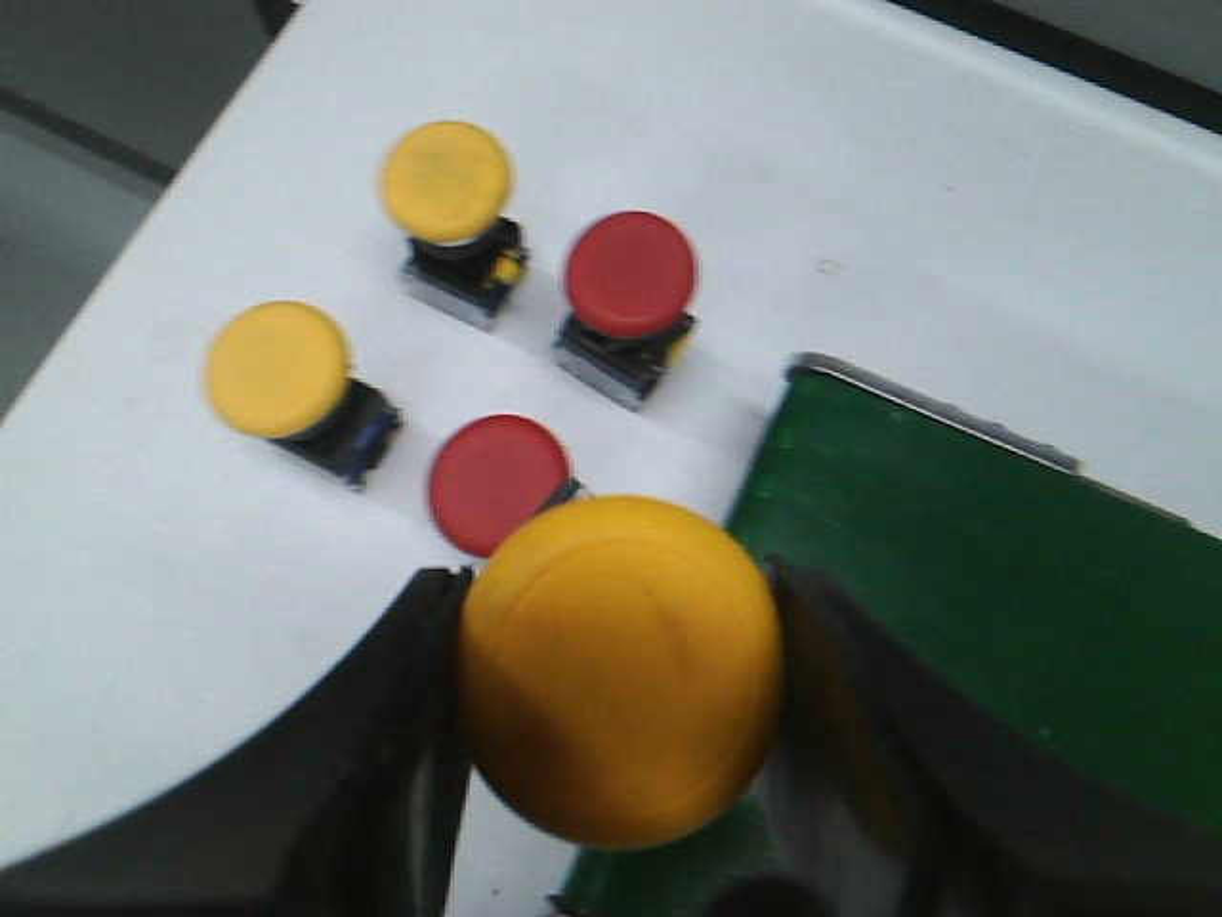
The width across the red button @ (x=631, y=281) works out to 0.036 m.
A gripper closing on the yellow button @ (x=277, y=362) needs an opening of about 0.036 m.
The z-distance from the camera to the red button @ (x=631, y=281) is 0.259 m.
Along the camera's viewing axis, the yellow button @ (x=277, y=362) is 0.249 m out.
